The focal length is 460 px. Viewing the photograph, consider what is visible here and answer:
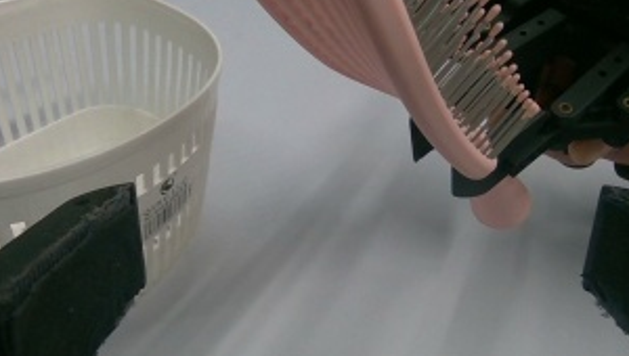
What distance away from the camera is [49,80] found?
0.239 meters

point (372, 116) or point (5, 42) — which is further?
point (372, 116)

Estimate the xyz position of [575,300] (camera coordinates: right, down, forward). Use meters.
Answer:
(0.160, 0.075, 0.276)

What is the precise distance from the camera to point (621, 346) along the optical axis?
0.257 metres

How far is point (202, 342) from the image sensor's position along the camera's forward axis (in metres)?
0.211

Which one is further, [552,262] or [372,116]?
[372,116]

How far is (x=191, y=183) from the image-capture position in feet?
0.672

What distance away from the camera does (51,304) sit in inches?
2.50

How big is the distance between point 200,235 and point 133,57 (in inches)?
4.22

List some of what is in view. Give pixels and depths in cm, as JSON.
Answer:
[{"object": "basket", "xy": [36, 128], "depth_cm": 24.4}]

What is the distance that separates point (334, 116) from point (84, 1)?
200mm

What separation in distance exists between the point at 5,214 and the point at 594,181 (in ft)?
1.350

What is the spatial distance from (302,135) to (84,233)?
0.916 feet

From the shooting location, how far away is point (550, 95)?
218mm

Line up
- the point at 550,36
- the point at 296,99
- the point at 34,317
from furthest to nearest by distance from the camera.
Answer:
1. the point at 296,99
2. the point at 550,36
3. the point at 34,317

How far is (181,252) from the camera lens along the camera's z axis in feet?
0.787

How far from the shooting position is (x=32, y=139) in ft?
0.794

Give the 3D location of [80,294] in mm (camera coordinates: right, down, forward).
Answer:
(-36, 18, 71)
